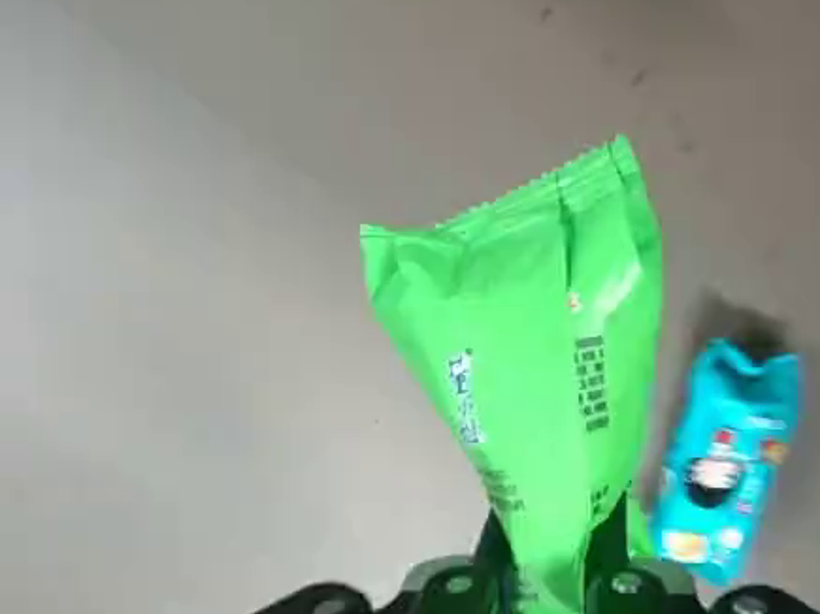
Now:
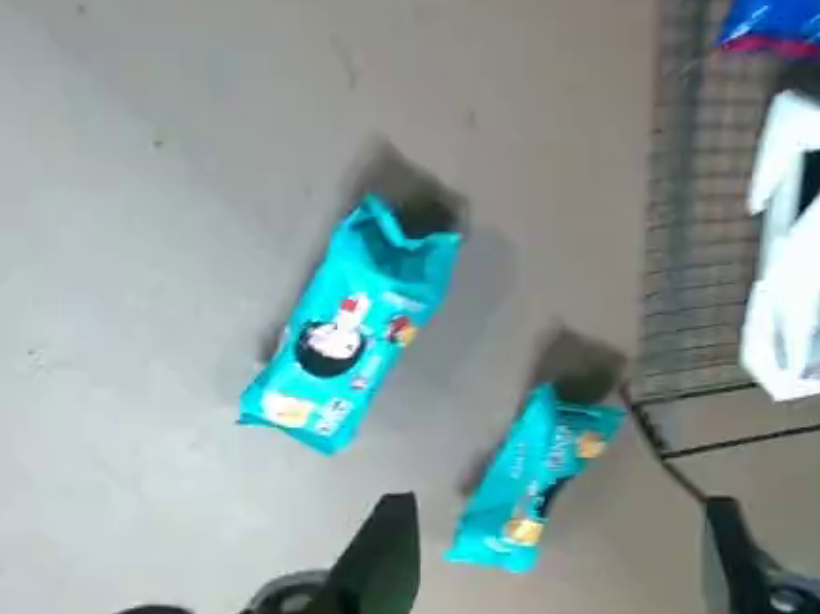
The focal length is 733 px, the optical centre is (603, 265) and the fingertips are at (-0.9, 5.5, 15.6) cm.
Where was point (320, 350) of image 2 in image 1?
[705, 483]
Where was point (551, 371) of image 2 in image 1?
out of view
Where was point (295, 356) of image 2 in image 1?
[682, 493]
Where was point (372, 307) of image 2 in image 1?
[742, 434]
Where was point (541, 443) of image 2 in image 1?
out of view
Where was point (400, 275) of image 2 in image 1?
[759, 400]
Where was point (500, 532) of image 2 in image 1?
out of view
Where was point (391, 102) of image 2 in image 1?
[709, 255]
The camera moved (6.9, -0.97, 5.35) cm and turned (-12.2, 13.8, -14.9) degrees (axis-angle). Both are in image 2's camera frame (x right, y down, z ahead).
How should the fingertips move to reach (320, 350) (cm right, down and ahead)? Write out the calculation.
In image 1: (705, 483)
Lens distortion: small
Without the rotation = (705, 483) rotated by (12.2, -13.8, 14.9) degrees = (491, 318)
Shift in x = 491 - 320 = 171 px
Pixels from centre = 491 - 603 = -112 px
Depth = (focal length * move right - pixels from centre * move ahead) / shift = (733 * 6.9 - (-112) * 5.35) / 171 = (5057.7 - (-599.2)) / 171 = 5656.9 / 171 = 33.1 cm
Right of the camera = (x - centre x) * depth / focal length = (320 - 603) * 33.1 / 733 = -12.8 cm
Down from the camera = (y - centre y) * depth / focal length = (350 - 265) * 33.1 / 733 = 3.8 cm
Offset = (right, down, depth) - fingertips = (-12.8, 3.8, 33.1) - (-0.9, 5.5, 15.6) = (-11.9, -1.7, 17.5) cm
Between the fingers? no
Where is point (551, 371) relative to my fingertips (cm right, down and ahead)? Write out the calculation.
In image 1: out of view, so can't triangulate
Depth: about 40.7 cm
Right of the camera = (x - centre x) * depth / focal length = (551 - 603) * 40.7 / 733 = -2.9 cm
Down from the camera = (y - centre y) * depth / focal length = (371 - 265) * 40.7 / 733 = 5.9 cm
Offset = (right, down, depth) - fingertips = (-2.9, 5.9, 40.7) - (-0.9, 5.5, 15.6) = (-2.0, 0.4, 25.1) cm
Between the fingers? no
